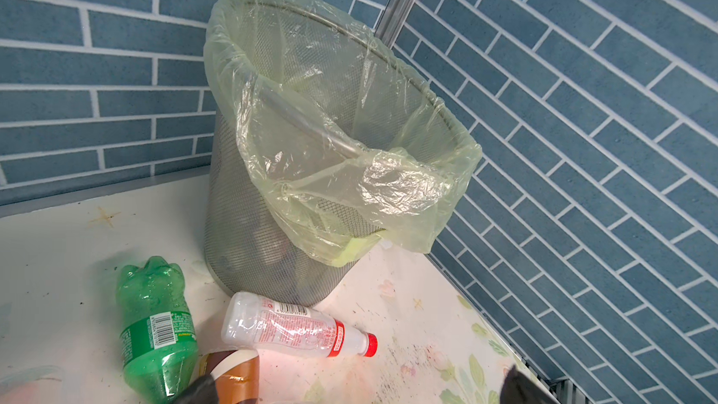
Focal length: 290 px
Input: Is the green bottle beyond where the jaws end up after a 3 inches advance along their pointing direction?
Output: yes
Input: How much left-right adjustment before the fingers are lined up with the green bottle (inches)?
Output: 7.4 to the left
